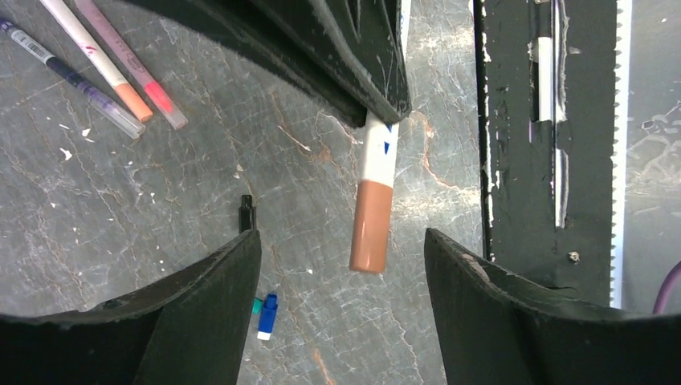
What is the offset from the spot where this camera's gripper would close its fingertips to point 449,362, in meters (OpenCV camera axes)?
(0.036, 0.037, -0.035)

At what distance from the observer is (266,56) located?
3.74 inches

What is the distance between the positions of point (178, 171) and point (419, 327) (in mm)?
261

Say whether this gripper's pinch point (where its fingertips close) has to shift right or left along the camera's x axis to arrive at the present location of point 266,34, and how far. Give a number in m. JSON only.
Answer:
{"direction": "left", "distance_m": 0.018}

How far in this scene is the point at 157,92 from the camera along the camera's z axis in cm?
27.5

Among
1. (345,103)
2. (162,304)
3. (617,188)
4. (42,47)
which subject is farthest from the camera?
(617,188)

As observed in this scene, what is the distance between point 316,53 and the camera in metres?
0.090

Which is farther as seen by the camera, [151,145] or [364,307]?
[364,307]

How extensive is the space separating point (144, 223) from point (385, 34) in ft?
0.909

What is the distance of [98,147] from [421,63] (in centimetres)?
27.9

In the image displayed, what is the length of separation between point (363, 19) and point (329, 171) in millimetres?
203

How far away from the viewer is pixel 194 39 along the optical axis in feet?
0.910

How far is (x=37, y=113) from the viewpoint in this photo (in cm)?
28.1

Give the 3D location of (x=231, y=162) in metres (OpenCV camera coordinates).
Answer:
(-0.097, -0.027, 0.295)

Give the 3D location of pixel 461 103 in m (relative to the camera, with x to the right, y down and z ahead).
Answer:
(0.099, -0.078, 0.296)

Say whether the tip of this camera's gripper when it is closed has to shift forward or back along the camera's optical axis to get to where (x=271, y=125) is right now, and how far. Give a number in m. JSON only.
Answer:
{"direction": "forward", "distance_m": 0.142}

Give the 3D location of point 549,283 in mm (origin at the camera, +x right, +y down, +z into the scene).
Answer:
(192, 85, 325)

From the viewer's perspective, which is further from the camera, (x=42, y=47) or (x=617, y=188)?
(x=617, y=188)

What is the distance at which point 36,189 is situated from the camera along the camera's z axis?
0.291 meters

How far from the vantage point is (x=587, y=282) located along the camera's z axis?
0.326m

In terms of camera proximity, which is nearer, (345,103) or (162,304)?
(162,304)

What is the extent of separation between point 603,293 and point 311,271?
0.918ft

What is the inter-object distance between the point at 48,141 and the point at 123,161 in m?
0.061

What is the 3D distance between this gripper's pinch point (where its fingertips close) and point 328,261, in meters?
0.171

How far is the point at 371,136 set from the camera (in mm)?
122

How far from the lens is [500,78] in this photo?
0.966ft

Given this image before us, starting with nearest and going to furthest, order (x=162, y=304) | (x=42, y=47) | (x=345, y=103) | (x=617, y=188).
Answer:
(x=162, y=304), (x=345, y=103), (x=42, y=47), (x=617, y=188)
